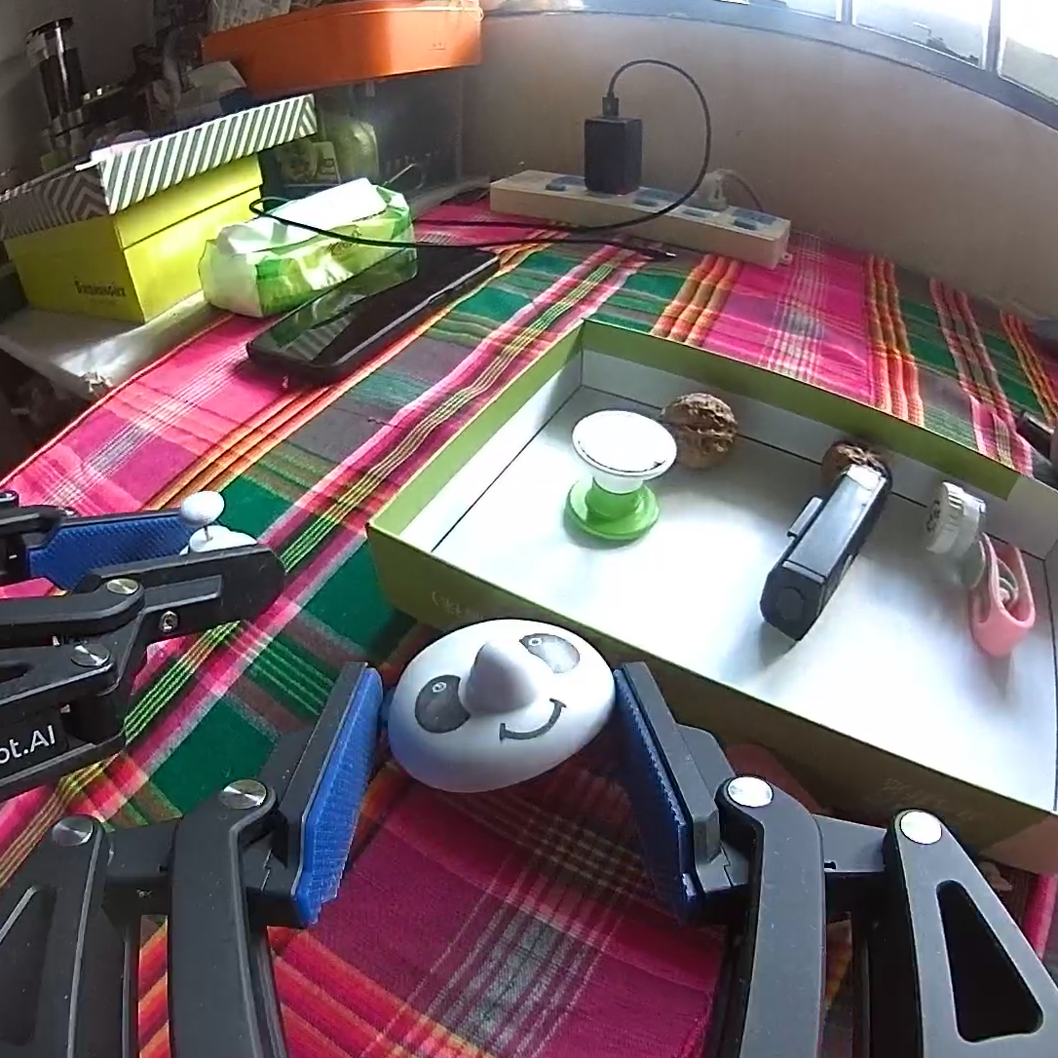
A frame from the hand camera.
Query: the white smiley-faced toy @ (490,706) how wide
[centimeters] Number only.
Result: 4.4
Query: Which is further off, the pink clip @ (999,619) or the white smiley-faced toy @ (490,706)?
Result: pink clip
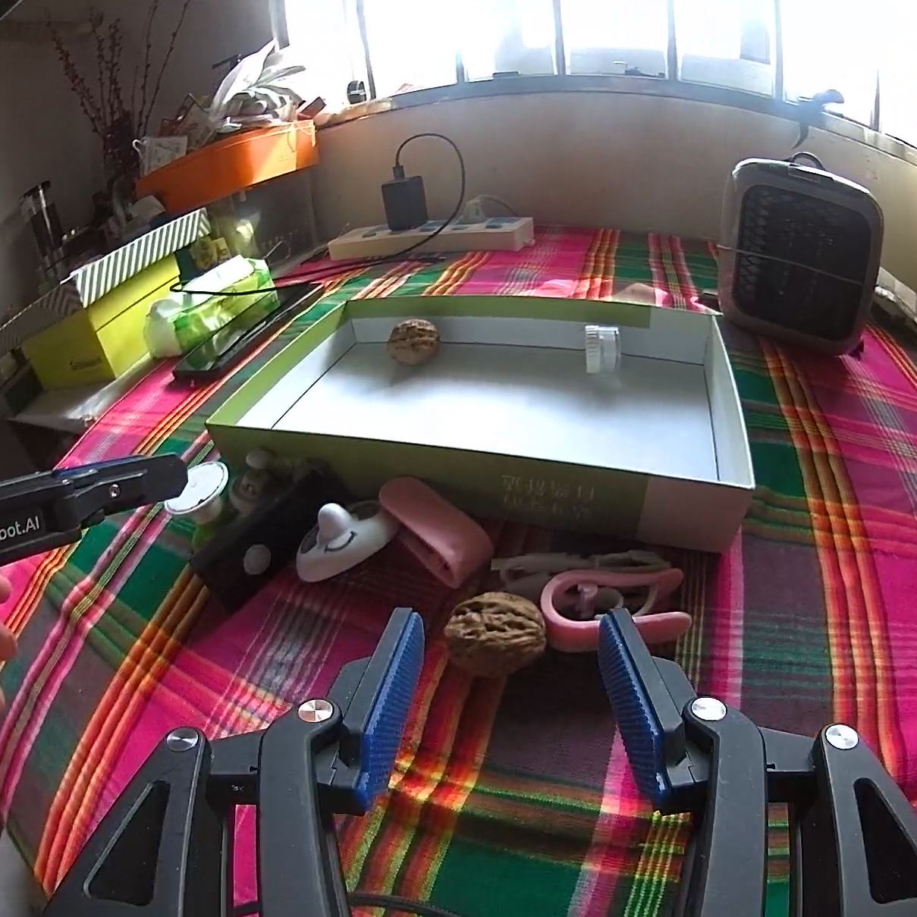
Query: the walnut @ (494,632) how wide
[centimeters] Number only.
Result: 2.9
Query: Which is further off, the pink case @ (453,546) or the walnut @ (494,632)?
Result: pink case
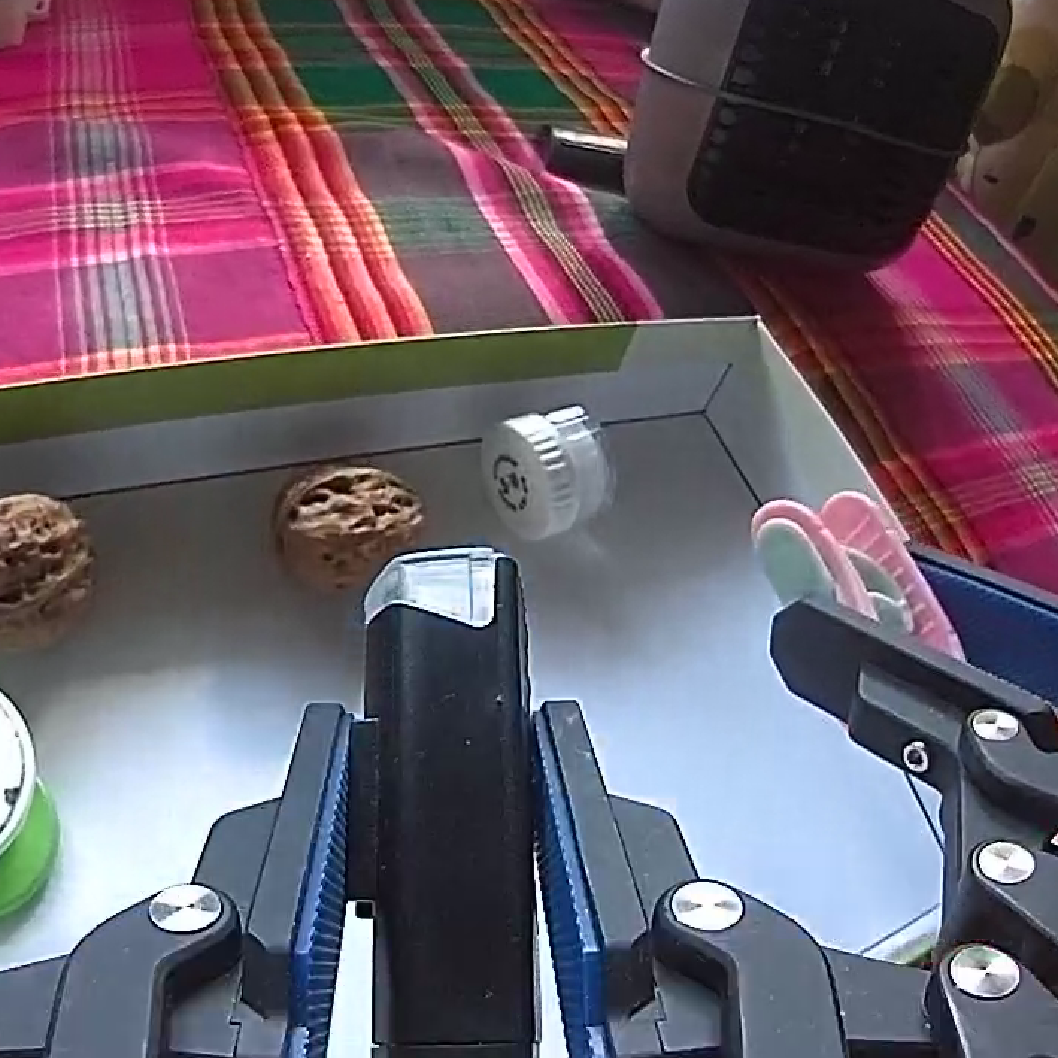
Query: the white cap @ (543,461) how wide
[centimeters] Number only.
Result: 2.7
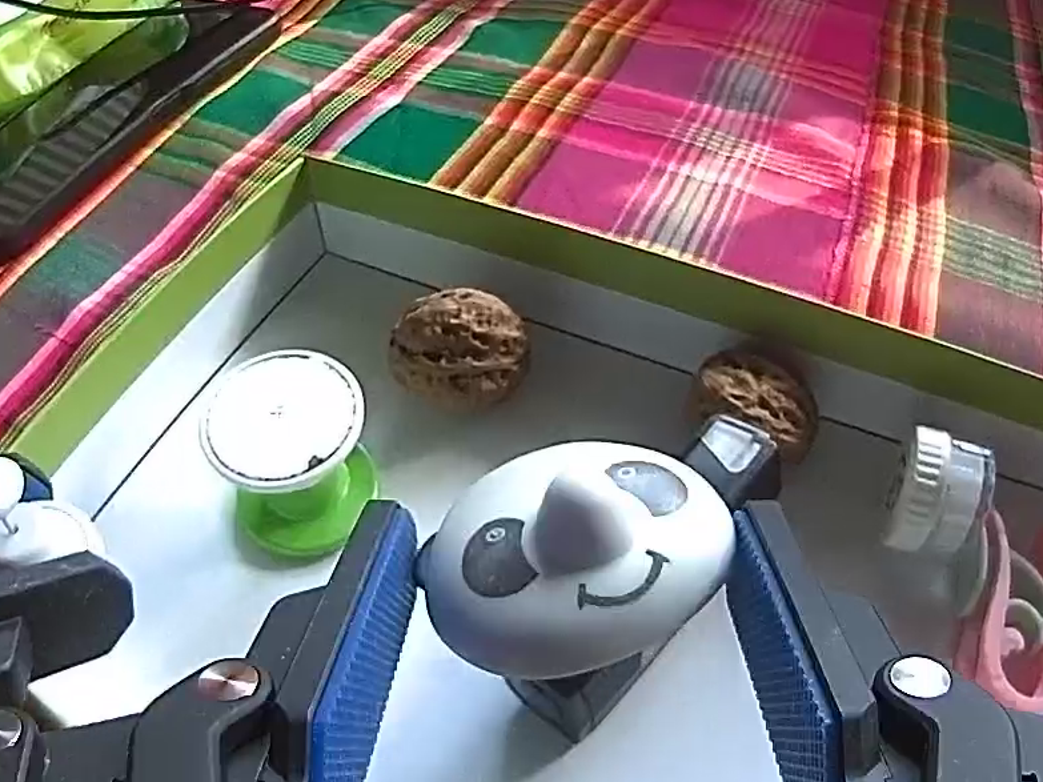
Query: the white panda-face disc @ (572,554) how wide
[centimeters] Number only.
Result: 4.3
